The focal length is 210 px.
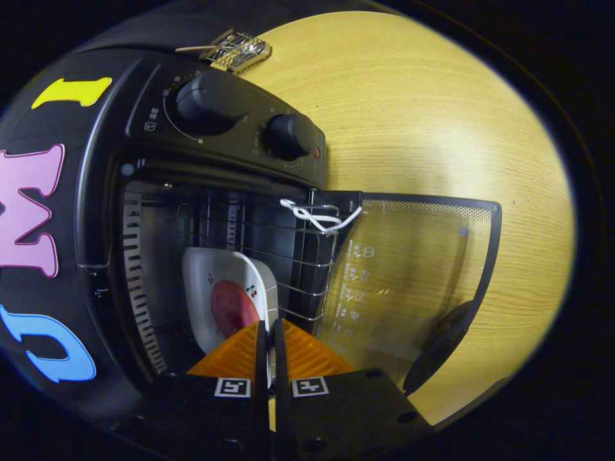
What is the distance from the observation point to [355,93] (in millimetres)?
184

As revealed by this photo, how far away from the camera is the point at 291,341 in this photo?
0.109 metres

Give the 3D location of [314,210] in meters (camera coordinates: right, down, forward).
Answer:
(0.005, -0.016, 0.154)

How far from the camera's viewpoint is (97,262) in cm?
5.1

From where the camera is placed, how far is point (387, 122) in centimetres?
17.3

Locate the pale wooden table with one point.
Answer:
[434,115]

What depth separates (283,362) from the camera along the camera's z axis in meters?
0.083

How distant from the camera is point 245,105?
84mm

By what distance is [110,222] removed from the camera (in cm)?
5.6

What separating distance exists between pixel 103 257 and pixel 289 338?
0.114 meters

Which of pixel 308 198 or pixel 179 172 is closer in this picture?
pixel 179 172

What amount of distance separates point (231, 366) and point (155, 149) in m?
0.120

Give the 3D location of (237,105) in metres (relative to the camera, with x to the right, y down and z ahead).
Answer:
(-0.030, -0.070, 0.080)

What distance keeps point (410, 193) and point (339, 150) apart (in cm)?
8.7

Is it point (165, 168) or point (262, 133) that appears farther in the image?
point (262, 133)

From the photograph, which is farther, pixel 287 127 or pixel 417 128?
pixel 417 128

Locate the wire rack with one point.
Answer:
(305, 257)

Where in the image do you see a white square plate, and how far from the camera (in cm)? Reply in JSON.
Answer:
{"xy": [200, 278], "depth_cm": 19.4}

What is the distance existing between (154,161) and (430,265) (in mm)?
211

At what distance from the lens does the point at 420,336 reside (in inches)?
6.34
